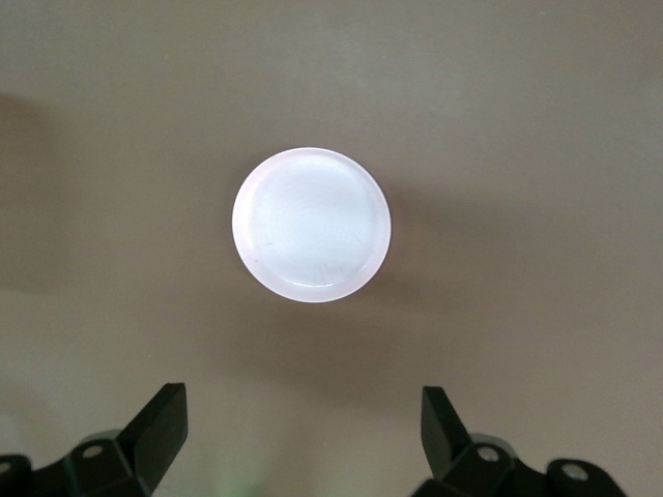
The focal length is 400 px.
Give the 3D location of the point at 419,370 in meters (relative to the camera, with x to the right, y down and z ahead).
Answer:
(0.110, 0.156, 0.520)

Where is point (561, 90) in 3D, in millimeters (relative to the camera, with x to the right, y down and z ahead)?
(238, -167, 415)

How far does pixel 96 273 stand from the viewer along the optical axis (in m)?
0.53

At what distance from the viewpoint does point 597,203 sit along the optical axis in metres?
0.44

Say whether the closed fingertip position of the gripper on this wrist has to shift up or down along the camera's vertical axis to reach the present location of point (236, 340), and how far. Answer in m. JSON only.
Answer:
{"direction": "down", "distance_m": 0.061}

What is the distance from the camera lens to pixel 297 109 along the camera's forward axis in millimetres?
446

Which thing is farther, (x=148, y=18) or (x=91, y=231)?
(x=91, y=231)

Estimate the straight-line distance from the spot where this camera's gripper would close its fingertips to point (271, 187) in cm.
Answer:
34.1

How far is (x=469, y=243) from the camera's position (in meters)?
0.47

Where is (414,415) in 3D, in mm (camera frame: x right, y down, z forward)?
(108, 223, 536)

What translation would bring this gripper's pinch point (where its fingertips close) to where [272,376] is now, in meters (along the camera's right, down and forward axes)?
(-0.072, 0.112, 0.381)

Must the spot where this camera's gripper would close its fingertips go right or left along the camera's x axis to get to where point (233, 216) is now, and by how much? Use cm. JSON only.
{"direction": "left", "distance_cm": 10.6}

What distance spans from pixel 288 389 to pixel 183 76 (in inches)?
16.30

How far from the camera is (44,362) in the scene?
57.8 cm

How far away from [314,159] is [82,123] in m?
0.28

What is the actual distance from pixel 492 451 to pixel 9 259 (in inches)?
25.43

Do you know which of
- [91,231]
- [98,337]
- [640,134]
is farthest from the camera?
[98,337]

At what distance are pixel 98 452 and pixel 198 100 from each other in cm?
42.5

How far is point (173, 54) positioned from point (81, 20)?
109 mm

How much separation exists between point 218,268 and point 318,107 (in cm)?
23.4

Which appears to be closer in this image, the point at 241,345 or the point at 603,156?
the point at 603,156

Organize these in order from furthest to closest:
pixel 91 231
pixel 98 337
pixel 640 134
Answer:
pixel 98 337 > pixel 91 231 > pixel 640 134

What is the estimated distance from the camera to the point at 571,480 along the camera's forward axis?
0.09 m

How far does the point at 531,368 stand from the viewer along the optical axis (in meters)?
0.50

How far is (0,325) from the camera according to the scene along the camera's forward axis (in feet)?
1.86

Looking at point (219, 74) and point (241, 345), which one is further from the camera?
point (241, 345)

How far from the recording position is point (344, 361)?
0.53 m
